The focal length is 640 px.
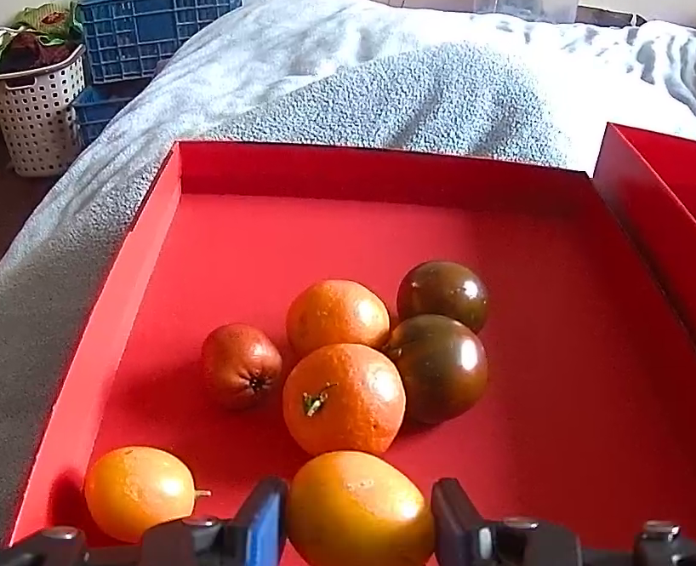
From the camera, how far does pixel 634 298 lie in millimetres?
290

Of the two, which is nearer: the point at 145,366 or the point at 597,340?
the point at 145,366

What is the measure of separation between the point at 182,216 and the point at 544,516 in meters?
0.24

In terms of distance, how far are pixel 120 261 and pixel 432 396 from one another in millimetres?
140

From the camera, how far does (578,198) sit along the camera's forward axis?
36.0cm

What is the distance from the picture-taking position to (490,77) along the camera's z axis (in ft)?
1.35

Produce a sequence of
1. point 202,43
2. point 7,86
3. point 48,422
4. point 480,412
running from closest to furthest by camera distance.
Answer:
point 48,422 < point 480,412 < point 202,43 < point 7,86

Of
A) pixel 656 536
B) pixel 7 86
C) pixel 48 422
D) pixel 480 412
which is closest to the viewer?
pixel 656 536

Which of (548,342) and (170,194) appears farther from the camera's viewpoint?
(170,194)

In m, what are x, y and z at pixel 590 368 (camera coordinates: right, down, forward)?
(0.107, 0.036, 0.264)

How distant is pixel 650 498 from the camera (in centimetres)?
20.8

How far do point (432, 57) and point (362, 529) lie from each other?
36.3 cm

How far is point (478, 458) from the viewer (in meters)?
0.22

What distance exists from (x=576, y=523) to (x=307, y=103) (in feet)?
0.98

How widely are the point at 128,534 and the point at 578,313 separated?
0.734 feet

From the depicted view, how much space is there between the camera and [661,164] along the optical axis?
0.36m

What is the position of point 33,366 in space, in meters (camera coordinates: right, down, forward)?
(-0.182, 0.044, 0.333)

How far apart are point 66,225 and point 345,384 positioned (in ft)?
0.84

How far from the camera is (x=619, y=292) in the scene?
0.30 meters

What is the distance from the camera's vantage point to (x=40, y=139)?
1660 mm

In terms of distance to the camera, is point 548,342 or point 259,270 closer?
point 548,342

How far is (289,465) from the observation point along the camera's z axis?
212 mm

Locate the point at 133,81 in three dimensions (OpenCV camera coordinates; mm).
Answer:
(-617, -592, 1706)
